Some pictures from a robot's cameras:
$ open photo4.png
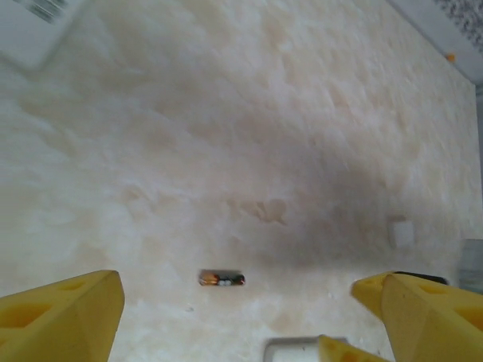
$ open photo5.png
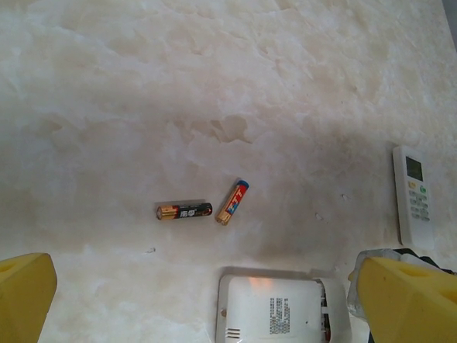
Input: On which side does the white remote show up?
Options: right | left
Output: right
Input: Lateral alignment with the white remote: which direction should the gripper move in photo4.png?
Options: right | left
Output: left
